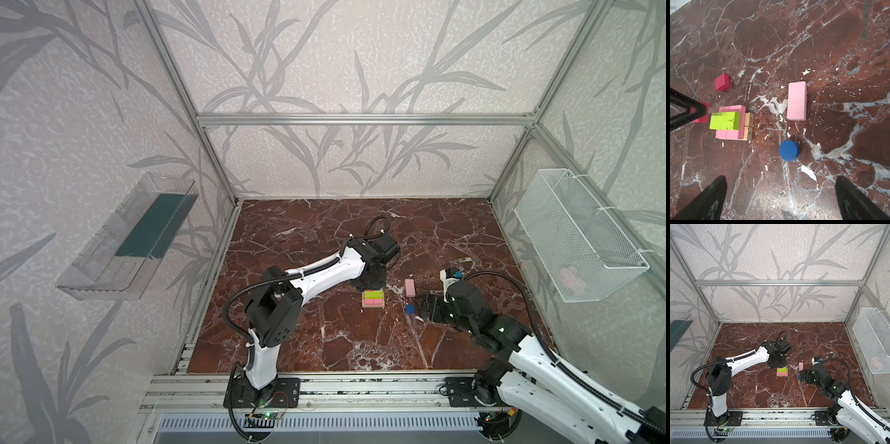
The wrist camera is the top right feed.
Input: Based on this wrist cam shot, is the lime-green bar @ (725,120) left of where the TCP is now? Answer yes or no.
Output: yes
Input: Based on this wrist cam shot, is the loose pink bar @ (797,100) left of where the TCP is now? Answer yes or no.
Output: no
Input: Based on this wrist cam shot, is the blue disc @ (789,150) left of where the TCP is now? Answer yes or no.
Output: no
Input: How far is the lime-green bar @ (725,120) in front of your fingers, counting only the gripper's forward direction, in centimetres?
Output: Approximately 13.3 centimetres.
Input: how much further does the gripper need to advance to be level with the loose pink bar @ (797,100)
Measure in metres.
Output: That'd be 0.130 metres.
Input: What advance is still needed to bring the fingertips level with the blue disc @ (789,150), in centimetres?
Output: Estimated 8.5 centimetres.
